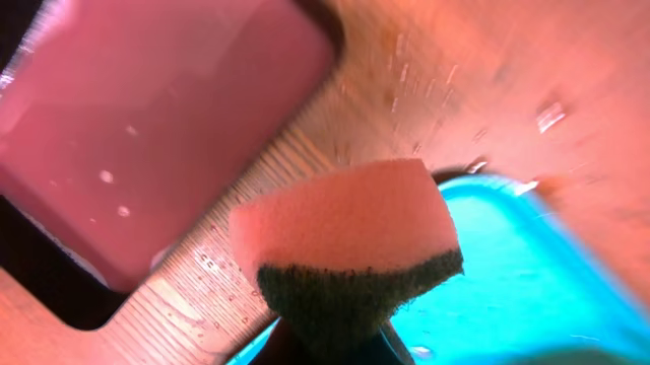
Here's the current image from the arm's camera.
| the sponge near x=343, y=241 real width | 1.8 in. |
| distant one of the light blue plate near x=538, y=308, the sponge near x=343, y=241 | The light blue plate. |
